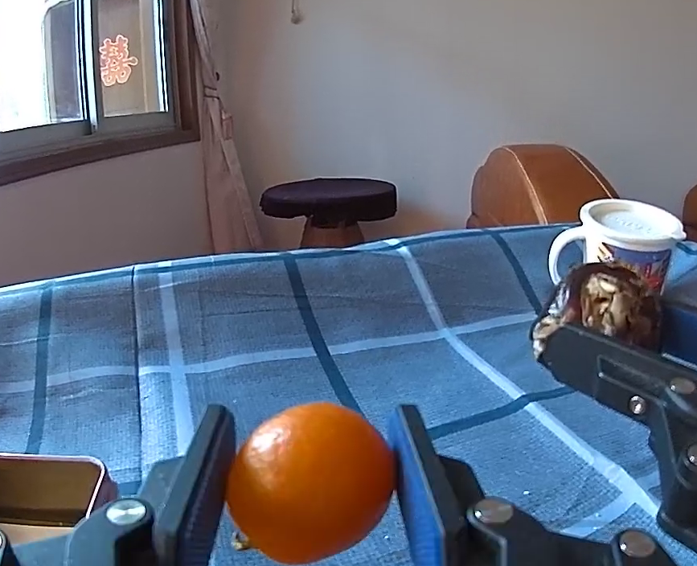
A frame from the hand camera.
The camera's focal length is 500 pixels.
Operator: What's the distance to point (217, 244) from the camera position, in feet? Tell me briefly.
Robot: Around 8.0 ft.
Operator: Estimate the distance from the camera to point (684, 372). (in feet) Answer in a sentence.
Robot: It's roughly 0.3 ft from the lens.
Operator: Can you estimate how far point (171, 86) is from point (684, 372), in feet? Tell me briefly.
Robot: Somewhere around 7.7 ft.
